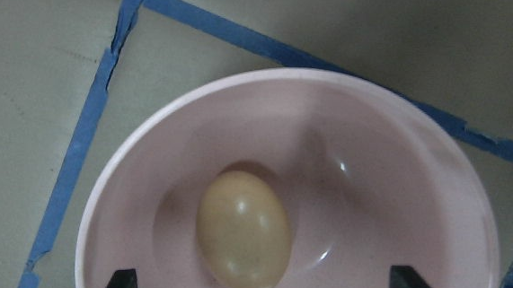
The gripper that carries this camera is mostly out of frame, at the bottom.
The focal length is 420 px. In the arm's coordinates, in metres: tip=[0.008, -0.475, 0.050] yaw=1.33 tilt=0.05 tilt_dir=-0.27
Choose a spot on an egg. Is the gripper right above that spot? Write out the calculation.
Egg: at (242, 222)
Where the gripper would land: (256, 253)
Error right in the image ≈ -0.006 m
Error up in the image ≈ 0.013 m
Image right, in the arm's axes = (cos(yaw), sin(yaw)) = (cos(1.33), sin(1.33)) = (0.238, 0.971)
Image up, in the arm's axes = (-sin(yaw), cos(yaw)) = (-0.971, 0.238)
Move = error right × image right + error up × image up = -0.006 × (0.238, 0.971) + 0.013 × (-0.971, 0.238) = (-0.014, -0.003) m
Goal = tip + move = (0.008, -0.475) + (-0.014, -0.003) = (-0.006, -0.478) m
Length of the move = √((-0.014)² + (-0.003)²) = 0.014 m
Lined up (within 0.02 m)? 0.014 < 0.02, so yes
